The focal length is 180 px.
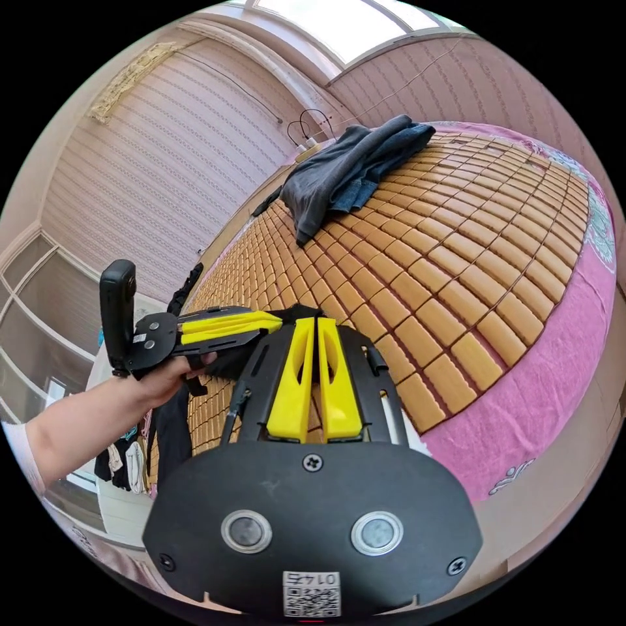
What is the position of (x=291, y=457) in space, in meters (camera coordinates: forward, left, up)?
(0.045, 0.005, -0.041)

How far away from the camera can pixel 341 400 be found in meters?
0.069

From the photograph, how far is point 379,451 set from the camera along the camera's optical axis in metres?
0.045

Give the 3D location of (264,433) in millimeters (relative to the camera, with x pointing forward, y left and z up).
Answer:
(58, 17, -42)

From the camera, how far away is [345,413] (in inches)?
2.51

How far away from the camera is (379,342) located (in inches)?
6.36

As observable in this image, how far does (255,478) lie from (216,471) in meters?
0.012

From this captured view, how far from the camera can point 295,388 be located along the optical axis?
0.074 meters

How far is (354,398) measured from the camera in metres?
0.069

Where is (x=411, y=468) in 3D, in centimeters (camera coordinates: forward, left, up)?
(3.9, -3.0, -4.4)

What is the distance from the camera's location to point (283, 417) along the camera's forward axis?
0.063 m

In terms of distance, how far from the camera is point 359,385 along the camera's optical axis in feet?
0.242

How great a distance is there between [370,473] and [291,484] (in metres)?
0.022

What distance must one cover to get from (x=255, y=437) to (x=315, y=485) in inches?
1.05

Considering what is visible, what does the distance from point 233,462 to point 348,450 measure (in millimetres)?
35

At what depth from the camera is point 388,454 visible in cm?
4.4
